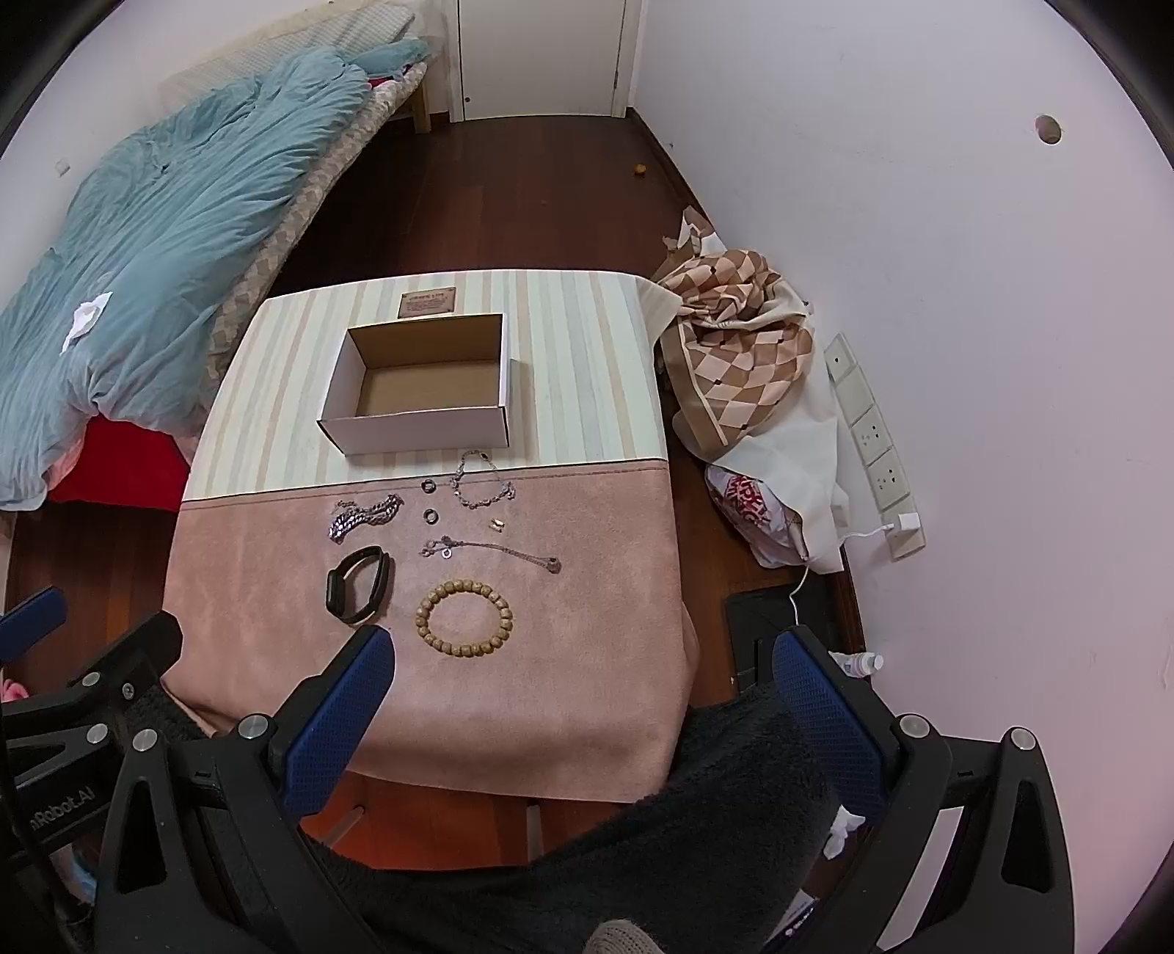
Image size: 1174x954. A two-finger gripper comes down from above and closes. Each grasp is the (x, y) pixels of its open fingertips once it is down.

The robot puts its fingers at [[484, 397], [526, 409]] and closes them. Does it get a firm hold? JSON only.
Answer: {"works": true}

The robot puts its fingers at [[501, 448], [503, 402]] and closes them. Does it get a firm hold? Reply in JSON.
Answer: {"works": false, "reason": "finger_hits_object"}

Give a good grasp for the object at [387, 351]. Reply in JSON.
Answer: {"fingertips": [[324, 382], [365, 387]]}

